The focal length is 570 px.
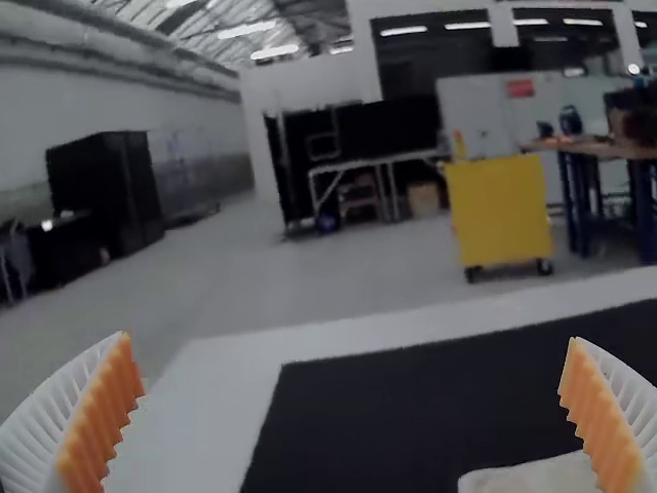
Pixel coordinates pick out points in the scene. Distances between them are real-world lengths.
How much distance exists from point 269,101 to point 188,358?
29.880 feet

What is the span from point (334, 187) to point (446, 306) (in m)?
7.886

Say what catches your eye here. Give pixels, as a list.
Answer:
- towel [533,478]

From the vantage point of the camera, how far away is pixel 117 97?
8.462 metres

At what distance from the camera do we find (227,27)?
10.160 metres

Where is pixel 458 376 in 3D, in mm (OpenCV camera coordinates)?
(148, 170, 780)

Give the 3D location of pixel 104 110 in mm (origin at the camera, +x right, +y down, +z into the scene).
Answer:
(-4107, -2404, 8201)

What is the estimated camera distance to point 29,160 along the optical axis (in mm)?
6706

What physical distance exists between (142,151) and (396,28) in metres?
4.657

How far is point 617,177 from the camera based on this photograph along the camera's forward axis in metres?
7.481

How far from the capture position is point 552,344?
82.4 cm

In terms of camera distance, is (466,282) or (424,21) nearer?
(466,282)

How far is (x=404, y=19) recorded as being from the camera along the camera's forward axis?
27.086ft

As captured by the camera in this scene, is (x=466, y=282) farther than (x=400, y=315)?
Yes

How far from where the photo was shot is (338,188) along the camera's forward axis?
29.457ft

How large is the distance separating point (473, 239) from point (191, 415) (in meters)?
4.057

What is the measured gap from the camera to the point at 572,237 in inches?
216.71

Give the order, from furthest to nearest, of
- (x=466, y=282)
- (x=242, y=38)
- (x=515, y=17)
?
(x=242, y=38)
(x=515, y=17)
(x=466, y=282)
